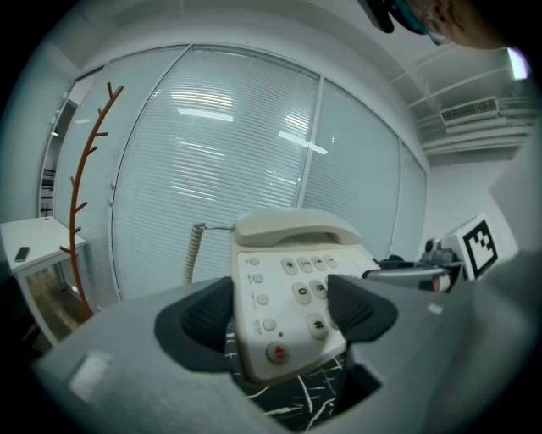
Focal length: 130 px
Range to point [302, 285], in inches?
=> 3.7 in.
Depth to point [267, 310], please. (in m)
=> 0.074 m, roughly.
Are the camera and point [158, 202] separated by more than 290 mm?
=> yep
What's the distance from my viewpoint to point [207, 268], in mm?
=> 634 mm or so.
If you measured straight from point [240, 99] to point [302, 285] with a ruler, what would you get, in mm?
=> I'd say 919 mm.
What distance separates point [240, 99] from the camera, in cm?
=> Depth: 58.6 cm.
